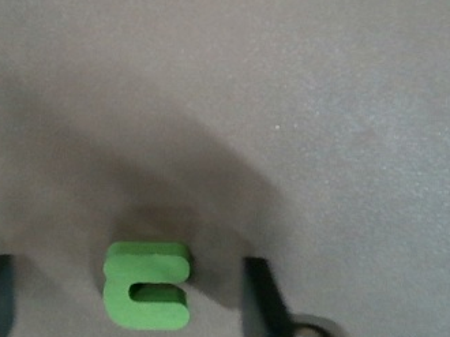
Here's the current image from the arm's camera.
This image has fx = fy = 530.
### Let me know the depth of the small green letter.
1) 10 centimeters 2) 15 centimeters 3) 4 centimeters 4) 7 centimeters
2)

